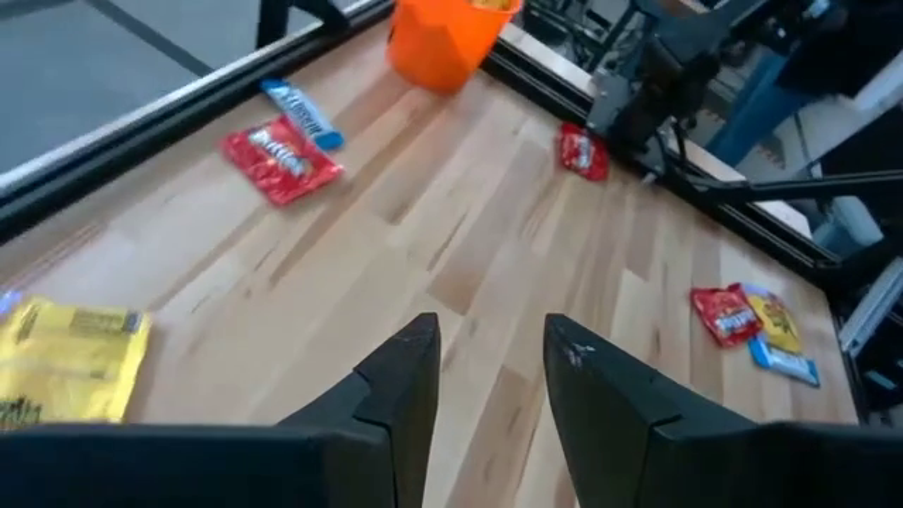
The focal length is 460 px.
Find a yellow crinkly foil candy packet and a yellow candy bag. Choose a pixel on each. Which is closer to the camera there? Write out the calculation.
Yellow crinkly foil candy packet: pixel (74, 347), depth ≈ 25.0 cm
Yellow candy bag: pixel (779, 329), depth ≈ 52.8 cm
Depths: 25.0 < 52.8
Closer to the camera: yellow crinkly foil candy packet
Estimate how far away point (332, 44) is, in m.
0.518
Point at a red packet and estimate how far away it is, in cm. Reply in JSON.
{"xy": [277, 157], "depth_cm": 38.8}
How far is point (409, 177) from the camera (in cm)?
45.3
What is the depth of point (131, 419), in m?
0.253
